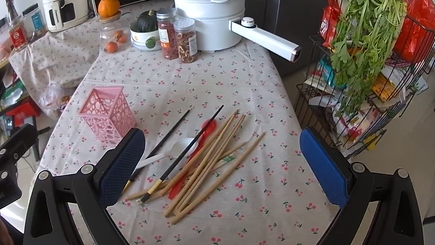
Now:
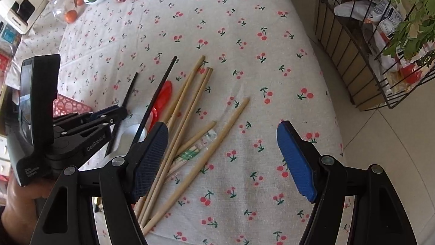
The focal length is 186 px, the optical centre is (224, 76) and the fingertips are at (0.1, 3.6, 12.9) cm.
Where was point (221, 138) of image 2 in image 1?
[248, 151]
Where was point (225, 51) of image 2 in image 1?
[250, 109]
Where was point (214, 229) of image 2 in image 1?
[244, 203]
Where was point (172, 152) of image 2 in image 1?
[217, 156]
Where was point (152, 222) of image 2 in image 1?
[190, 206]
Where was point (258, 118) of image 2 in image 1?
[269, 142]
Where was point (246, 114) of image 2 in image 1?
[263, 140]
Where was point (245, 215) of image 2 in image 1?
[265, 193]
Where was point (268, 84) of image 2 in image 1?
[274, 127]
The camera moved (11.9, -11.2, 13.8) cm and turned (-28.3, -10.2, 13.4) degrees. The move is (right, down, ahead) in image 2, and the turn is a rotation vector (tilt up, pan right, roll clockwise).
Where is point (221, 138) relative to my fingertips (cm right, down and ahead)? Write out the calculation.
Match in image 1: (248, 151)
Lens distortion: small
Without the rotation = (248, 151) rotated by (28.3, 10.2, -13.4) degrees = (287, 46)
Parallax in y = 46 - 138 = -92 px
Pixels from centre = 46 - 76 = -30 px
Depth = (focal length * move down - pixels from centre * move ahead) / parallax = (186 * (-11.2) - (-30) * 13.8) / (-92) = (-2083.2 - (-414)) / (-92) = -1669.2 / (-92) = 18.1 cm
Right of the camera ≈ -0.3 cm
Down from the camera ≈ 6.3 cm
Offset = (right, down, depth) - fingertips = (-0.3, 6.3, 18.1) - (0.1, 3.6, 12.9) = (-0.4, 2.7, 5.2) cm
Is that point where the fingertips would close? no
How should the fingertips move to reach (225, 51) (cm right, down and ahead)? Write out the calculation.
Match in image 1: (250, 109)
Lens distortion: small
Without the rotation = (250, 109) rotated by (28.3, 10.2, -13.4) degrees = (284, 3)
Parallax in x = 284 - 225 = 59 px
Pixels from centre = 284 - 224 = 60 px
Depth = (focal length * move right - pixels from centre * move ahead) / parallax = (186 * 11.9 - 60 * 13.8) / 59 = (2213.4 - 828) / 59 = 1385.4 / 59 = 23.5 cm
Right of the camera = (x - centre x) * depth / focal length = (225 - 224) * 23.5 / 186 = 0.1 cm
Down from the camera = (y - centre y) * depth / focal length = (51 - 76) * 23.5 / 186 = -3.2 cm
Offset = (right, down, depth) - fingertips = (0.1, -3.2, 23.5) - (0.1, 3.6, 12.9) = (0.0, -6.8, 10.6) cm
Is that point where the fingertips would close? no
